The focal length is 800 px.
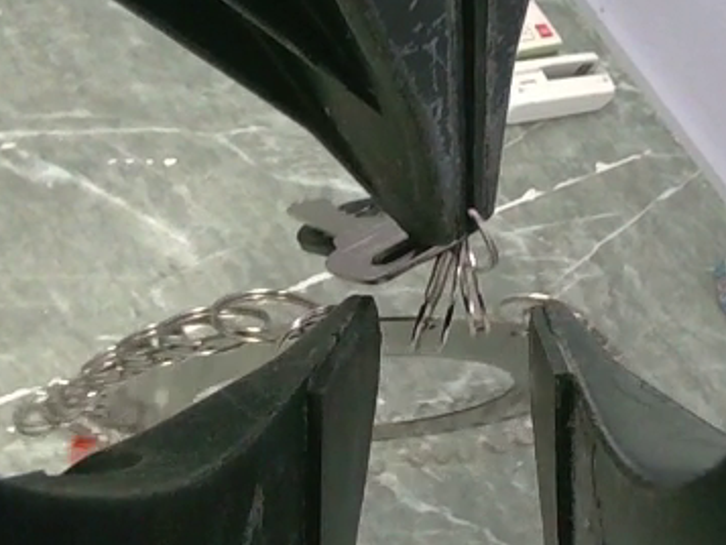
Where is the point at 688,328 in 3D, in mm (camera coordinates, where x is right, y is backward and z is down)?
(224, -530, 39)

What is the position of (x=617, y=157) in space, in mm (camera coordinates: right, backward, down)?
(194, -588, -88)

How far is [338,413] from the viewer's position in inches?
4.72

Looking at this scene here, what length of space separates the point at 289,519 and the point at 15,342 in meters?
0.36

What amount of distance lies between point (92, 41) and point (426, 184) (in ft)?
1.45

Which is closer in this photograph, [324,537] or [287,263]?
[324,537]

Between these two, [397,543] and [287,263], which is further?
[287,263]

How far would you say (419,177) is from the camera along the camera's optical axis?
12.2cm

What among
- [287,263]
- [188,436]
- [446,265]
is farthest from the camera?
[287,263]

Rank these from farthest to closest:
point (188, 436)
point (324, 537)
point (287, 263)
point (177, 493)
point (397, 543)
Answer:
point (287, 263)
point (397, 543)
point (324, 537)
point (188, 436)
point (177, 493)

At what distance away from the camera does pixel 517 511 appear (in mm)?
438

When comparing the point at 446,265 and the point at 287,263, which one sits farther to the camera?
the point at 287,263

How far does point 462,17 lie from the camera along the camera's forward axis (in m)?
0.10

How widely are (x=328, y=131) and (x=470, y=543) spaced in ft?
1.12

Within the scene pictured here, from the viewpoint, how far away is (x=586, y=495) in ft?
0.26

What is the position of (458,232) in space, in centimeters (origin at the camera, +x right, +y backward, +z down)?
(1.7, -13.7, -0.7)

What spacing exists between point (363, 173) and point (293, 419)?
0.05 metres

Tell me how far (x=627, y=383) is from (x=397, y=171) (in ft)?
0.16

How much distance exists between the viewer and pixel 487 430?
0.46m

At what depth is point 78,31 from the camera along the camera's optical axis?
0.51m

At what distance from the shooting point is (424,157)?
0.376ft

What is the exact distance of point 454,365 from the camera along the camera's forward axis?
47.1 cm
